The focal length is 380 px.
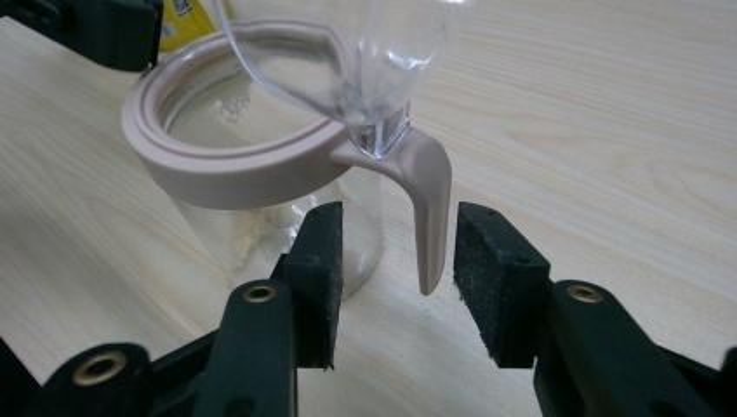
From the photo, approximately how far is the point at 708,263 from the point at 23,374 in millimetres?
308

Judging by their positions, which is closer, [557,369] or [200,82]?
[557,369]

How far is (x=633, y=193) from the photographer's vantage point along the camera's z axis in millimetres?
200

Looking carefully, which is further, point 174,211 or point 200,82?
point 174,211

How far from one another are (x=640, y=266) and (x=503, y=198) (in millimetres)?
69

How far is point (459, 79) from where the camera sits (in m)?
0.272

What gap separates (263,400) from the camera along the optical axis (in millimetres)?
47

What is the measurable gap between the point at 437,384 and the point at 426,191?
8.9 cm

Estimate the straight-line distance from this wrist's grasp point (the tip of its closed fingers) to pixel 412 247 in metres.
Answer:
0.077

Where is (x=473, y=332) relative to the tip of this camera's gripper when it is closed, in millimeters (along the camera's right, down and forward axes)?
(36, 46, 47)

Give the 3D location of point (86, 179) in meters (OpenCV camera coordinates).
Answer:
(-0.173, -0.017, 0.230)

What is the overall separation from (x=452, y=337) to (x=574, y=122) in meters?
0.164

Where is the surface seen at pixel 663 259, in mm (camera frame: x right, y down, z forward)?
(138, 24, 175)

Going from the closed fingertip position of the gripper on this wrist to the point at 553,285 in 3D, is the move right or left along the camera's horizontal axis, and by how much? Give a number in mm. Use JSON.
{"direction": "right", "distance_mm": 26}

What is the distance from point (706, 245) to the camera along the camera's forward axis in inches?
7.03

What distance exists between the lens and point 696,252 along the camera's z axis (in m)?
0.176

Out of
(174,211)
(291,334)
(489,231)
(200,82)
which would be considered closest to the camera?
(291,334)

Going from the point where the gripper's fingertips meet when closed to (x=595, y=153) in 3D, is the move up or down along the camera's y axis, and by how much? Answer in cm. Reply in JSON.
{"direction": "up", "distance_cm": 3.8}

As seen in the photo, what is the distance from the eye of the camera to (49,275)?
18.8cm

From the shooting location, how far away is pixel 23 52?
333 millimetres

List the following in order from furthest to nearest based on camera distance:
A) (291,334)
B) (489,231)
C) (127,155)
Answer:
(127,155)
(489,231)
(291,334)

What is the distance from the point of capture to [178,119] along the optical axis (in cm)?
12.8

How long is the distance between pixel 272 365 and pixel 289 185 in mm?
59

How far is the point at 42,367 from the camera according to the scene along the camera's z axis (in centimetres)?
16.0

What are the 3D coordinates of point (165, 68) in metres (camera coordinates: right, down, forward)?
(-0.067, -0.047, 0.125)

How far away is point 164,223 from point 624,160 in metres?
0.261

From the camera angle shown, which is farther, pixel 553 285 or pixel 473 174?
pixel 473 174
